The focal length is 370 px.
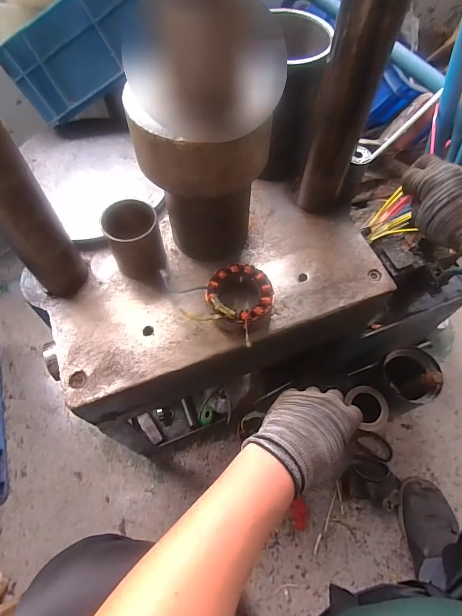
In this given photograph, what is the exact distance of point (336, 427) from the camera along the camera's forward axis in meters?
0.380

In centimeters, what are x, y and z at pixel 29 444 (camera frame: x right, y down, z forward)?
(-45.6, 30.7, 82.7)

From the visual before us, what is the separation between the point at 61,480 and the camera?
792mm

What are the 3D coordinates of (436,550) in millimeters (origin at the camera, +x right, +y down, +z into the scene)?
(377, 446, 673)

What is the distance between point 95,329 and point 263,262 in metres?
0.249

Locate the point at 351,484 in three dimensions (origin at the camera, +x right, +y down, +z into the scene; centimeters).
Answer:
(26.0, 38.0, 78.7)

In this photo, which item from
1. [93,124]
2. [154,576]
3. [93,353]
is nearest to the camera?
[154,576]

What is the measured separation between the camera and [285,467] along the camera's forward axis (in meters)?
0.329

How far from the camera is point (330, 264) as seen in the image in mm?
526

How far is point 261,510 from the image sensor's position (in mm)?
311

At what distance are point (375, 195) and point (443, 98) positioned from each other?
0.236 m

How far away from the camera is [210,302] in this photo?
1.495 ft

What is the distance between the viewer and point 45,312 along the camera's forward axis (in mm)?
490

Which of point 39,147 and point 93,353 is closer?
point 93,353

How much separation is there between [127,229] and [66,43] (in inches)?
12.98

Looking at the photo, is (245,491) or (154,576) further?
(245,491)

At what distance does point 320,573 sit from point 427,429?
15.66 inches

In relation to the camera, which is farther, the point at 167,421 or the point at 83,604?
the point at 167,421

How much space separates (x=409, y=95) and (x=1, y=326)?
107.6cm

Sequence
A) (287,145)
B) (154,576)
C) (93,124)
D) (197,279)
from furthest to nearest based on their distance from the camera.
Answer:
1. (93,124)
2. (287,145)
3. (197,279)
4. (154,576)

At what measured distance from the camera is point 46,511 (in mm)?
763

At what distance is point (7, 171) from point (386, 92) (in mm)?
658

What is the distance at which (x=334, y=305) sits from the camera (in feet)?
1.648
